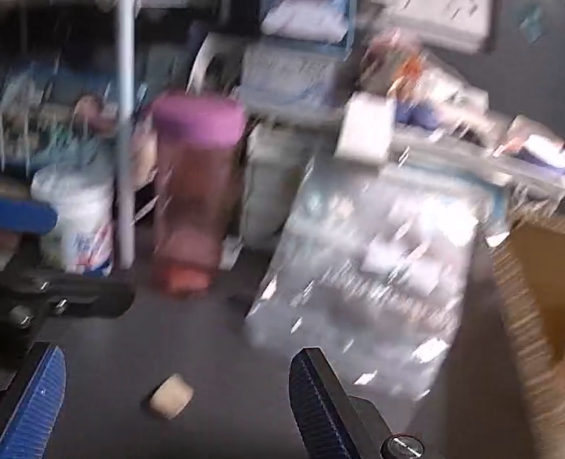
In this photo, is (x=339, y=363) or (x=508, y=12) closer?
(x=339, y=363)

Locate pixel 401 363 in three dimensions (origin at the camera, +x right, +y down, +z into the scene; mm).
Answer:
(99, 104, 348)

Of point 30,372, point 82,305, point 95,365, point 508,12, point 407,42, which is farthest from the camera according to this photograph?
point 508,12

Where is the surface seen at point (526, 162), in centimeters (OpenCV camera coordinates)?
(22.7, -6.0, 37.4)

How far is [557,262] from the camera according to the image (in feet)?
0.654

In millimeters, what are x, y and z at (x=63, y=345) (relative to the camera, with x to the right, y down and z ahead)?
(-165, 90, 315)

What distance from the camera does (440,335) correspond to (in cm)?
35.8

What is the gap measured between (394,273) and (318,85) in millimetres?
183

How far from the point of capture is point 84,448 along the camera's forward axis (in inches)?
9.50

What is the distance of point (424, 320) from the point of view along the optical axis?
36.2 centimetres

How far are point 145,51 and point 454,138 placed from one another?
425mm

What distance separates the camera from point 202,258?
1.236 feet

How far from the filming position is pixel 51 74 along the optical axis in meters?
0.422

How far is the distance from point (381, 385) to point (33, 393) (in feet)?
0.970

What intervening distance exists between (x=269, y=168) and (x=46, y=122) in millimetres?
234

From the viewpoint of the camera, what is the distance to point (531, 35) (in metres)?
0.466

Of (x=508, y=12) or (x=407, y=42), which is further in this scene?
(x=508, y=12)

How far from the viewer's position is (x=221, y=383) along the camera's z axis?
316 mm

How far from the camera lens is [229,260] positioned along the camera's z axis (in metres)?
0.456

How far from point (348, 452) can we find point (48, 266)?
0.368m

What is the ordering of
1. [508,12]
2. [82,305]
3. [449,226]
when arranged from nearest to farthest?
[82,305]
[449,226]
[508,12]

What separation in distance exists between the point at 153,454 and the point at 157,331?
0.391 feet

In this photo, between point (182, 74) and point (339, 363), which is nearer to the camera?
point (339, 363)
